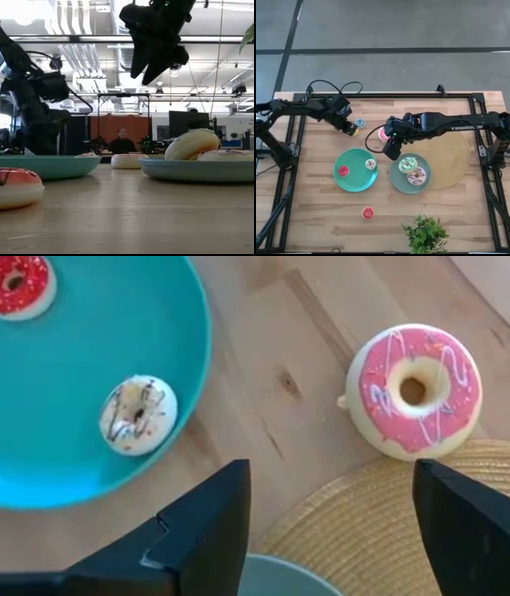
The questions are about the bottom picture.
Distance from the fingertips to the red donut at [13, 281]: 28.2cm.
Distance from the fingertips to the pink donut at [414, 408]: 16.1cm.
